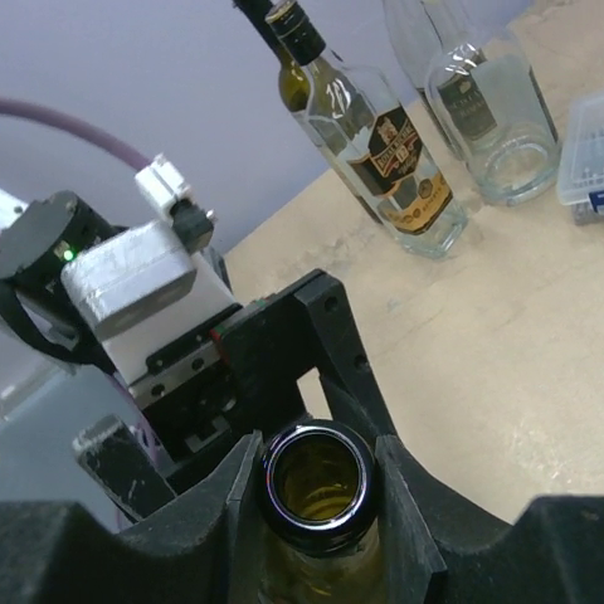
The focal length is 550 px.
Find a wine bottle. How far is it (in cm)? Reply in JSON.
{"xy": [355, 113], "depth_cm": 47.0}
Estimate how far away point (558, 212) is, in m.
0.517
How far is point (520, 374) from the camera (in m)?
0.439
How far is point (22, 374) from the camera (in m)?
1.045
